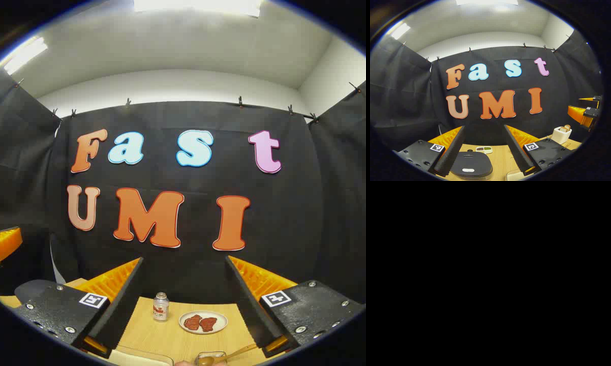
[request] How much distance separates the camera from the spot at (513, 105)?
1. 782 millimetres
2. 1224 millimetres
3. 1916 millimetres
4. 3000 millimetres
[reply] 1
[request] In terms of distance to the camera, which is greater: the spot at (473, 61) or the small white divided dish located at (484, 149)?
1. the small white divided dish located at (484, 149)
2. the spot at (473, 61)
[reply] 2
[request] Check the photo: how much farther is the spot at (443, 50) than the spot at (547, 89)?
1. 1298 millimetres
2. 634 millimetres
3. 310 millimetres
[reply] 2
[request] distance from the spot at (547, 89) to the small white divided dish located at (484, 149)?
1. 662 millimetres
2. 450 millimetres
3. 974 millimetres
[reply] 3
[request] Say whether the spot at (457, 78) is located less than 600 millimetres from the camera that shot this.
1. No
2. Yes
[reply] 1
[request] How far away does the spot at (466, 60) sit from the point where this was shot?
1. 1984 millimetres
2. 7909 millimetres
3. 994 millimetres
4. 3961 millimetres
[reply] 3
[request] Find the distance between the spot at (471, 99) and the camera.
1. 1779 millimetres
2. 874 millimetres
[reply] 2
